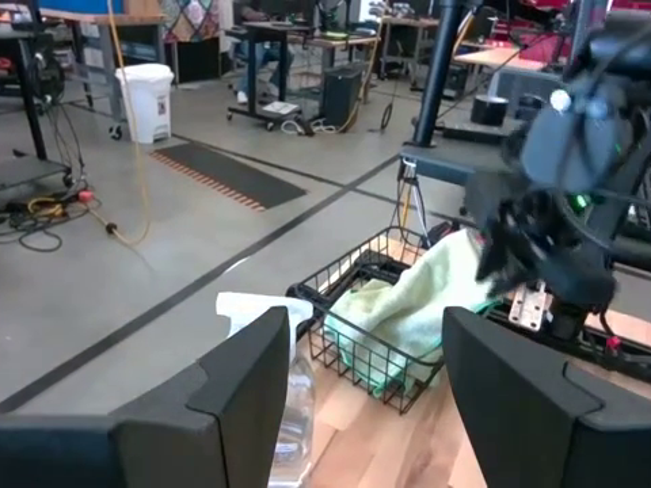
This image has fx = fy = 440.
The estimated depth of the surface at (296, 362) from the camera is 0.40 m.
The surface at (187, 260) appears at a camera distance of 2.39 m.
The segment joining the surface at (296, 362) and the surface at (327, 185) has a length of 3.08 m.
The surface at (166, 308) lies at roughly 2.03 m from the camera.
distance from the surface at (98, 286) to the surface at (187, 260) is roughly 0.45 m
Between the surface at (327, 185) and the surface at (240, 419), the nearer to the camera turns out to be the surface at (240, 419).
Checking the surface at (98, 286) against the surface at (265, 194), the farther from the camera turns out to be the surface at (265, 194).
